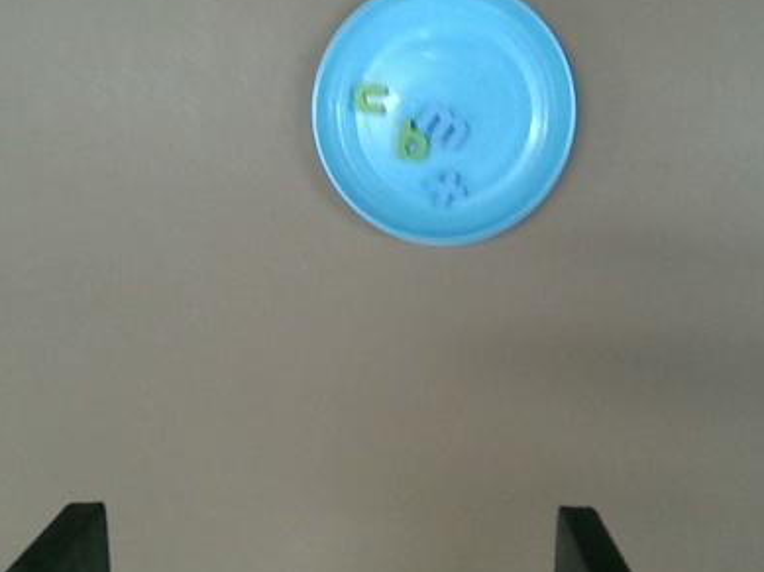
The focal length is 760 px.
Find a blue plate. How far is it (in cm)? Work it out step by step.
Pixel: (513, 69)
Endpoints: (313, 111), (576, 111)
Size in pixels = 576 − 313 = 263 px
Physical size ≈ 20.0 cm
Depth = focal length × physical size ÷ size in pixels = 760 × 20.0 ÷ 263 = 57.8 cm
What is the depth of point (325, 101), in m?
0.59
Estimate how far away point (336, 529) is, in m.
0.66
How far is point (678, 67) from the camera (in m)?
0.59
